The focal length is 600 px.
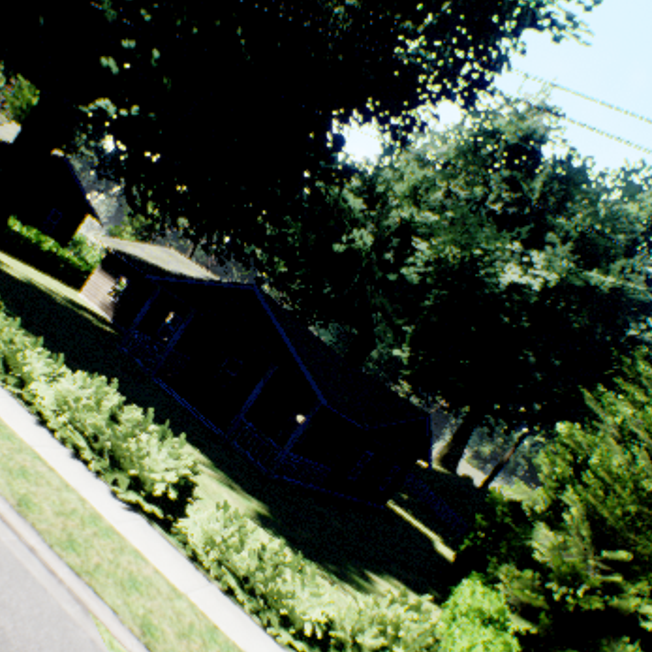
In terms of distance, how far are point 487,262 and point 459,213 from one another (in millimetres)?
2951

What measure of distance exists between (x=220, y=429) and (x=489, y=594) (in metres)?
11.8

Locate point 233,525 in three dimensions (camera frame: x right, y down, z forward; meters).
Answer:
(-1.74, 3.73, 10.79)

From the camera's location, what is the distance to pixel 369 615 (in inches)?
406

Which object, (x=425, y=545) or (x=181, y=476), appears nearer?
(x=181, y=476)

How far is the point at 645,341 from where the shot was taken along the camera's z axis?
206 feet

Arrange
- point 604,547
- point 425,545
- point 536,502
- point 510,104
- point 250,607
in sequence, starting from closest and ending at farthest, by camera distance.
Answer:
point 250,607
point 604,547
point 536,502
point 425,545
point 510,104

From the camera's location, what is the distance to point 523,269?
34.7 meters

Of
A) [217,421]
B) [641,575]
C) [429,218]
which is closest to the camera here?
[641,575]

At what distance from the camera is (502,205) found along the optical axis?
4040 centimetres

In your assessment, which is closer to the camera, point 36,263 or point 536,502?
point 536,502

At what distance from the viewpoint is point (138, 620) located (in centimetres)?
741

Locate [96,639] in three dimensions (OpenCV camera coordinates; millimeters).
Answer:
(-2764, 3791, 6665)

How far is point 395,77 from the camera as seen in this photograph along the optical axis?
62.0 feet

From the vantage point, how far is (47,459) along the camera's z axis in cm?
1024

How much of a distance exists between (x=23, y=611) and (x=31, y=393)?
6810 mm

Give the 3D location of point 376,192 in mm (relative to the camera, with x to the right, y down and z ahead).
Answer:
(2979, -8417, 40398)

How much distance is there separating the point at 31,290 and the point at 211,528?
2036 centimetres

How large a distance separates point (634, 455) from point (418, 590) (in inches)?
330

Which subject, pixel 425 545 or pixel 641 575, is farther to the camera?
pixel 425 545

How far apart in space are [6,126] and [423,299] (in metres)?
28.8

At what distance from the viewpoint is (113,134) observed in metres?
17.5

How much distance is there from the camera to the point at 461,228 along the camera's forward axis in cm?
3508
